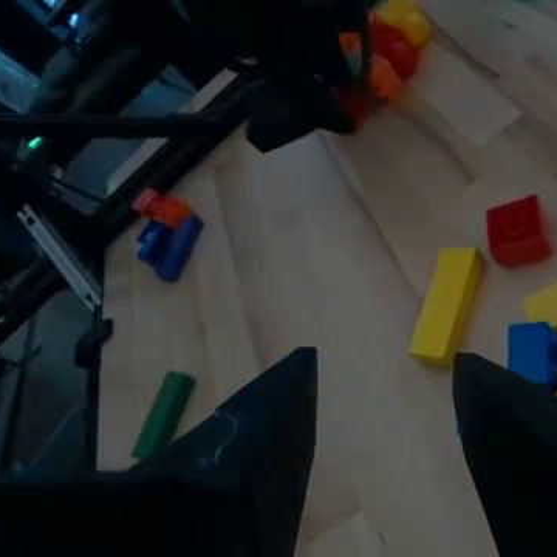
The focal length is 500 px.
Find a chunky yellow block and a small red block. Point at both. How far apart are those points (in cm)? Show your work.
Chunky yellow block: at (443, 319), depth ≈ 30.1 cm
Small red block: at (515, 218), depth ≈ 29.6 cm
Gap in the image plane ≈ 7.3 cm
Depth gap = 30.1 − 29.6 = 0.5 cm
Straight-line distance = √(gap in the image plane² + depth gap²) = √(7.3² + 0.5²) = 7.3 cm
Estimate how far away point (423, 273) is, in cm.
34.7
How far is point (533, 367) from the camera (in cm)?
24.0
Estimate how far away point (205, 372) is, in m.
0.429
